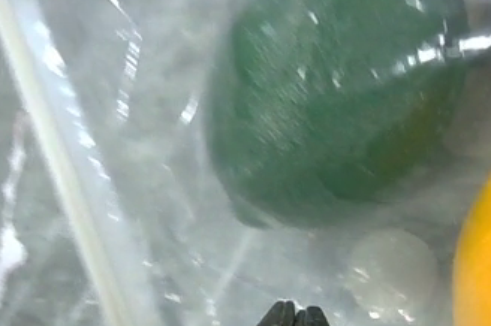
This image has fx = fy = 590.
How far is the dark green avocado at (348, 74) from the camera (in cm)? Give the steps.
True span ≈ 7.5 cm
Edges: (206, 129), (468, 29)
Span in the image = √((468 - 206)² + (129 - 29)²) = 280 px
Depth = focal length × true span / span in the image = 590 × 7.5 / 280 = 15.8 cm
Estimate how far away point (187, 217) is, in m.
0.22
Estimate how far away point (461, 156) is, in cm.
18.4
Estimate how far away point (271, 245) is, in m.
0.21
